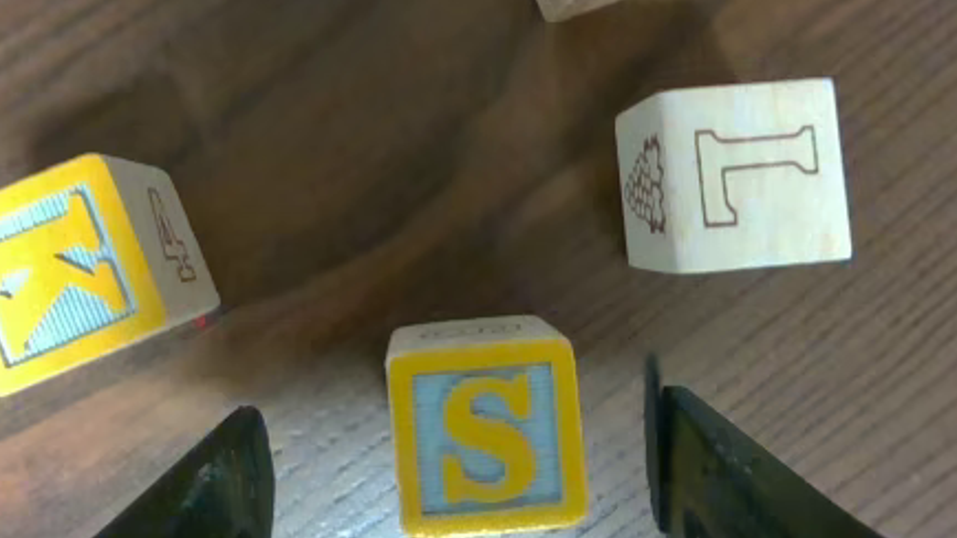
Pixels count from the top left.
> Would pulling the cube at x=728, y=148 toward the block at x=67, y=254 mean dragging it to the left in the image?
yes
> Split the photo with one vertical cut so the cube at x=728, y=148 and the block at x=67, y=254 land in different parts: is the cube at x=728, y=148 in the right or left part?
right
